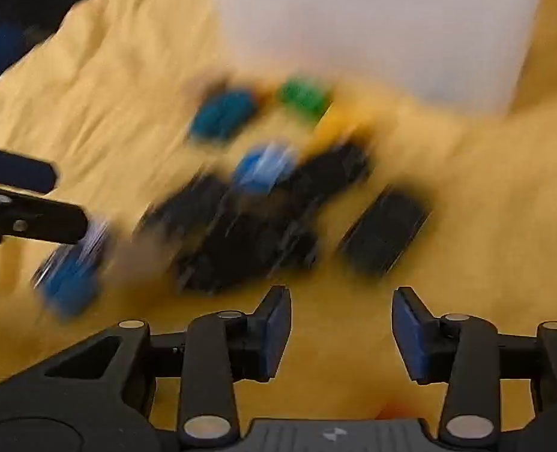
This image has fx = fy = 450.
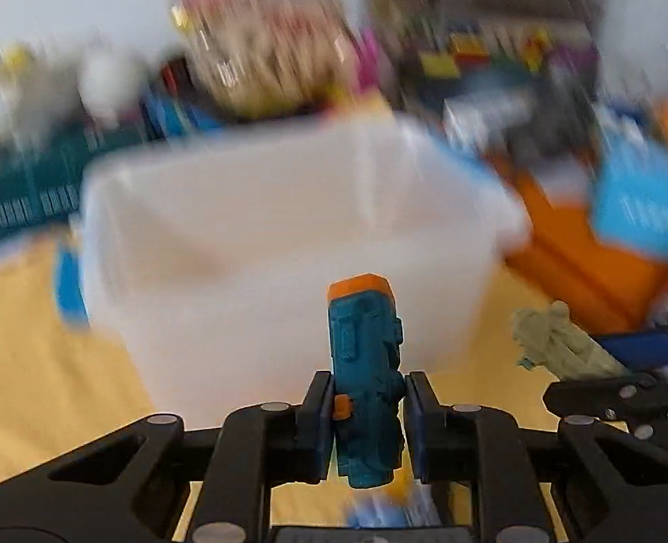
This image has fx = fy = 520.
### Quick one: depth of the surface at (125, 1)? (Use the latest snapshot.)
59.8 cm

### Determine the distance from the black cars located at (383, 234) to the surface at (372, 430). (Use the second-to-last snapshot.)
17.5 cm

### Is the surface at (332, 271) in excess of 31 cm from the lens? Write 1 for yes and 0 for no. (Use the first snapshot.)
0

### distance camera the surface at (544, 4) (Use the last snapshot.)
56.1 cm

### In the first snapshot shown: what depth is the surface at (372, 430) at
5.7 cm

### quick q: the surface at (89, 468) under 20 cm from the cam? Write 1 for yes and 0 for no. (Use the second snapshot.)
1

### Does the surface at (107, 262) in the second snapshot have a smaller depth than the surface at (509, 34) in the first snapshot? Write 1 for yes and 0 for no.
0

